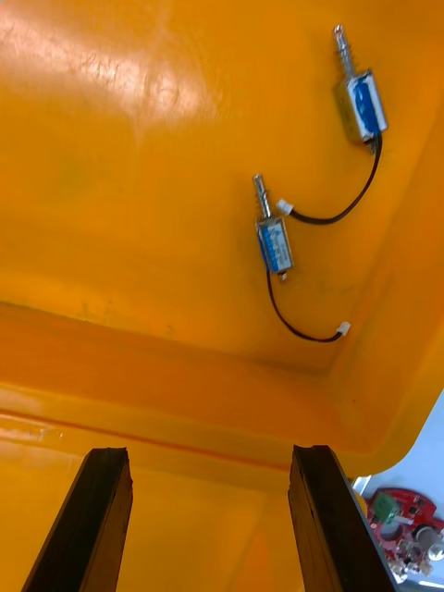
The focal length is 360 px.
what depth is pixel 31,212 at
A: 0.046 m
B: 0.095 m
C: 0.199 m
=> C: 0.199 m
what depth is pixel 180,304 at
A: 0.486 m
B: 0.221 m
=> B: 0.221 m
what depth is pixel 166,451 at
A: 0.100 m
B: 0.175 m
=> B: 0.175 m
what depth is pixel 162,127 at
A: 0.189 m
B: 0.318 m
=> A: 0.189 m
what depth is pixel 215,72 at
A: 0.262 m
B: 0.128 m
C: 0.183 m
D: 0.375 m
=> C: 0.183 m
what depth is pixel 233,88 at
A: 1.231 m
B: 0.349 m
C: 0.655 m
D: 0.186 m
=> D: 0.186 m
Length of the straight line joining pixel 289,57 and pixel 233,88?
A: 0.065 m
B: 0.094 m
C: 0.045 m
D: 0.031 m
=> D: 0.031 m
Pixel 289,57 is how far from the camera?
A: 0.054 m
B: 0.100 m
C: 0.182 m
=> C: 0.182 m
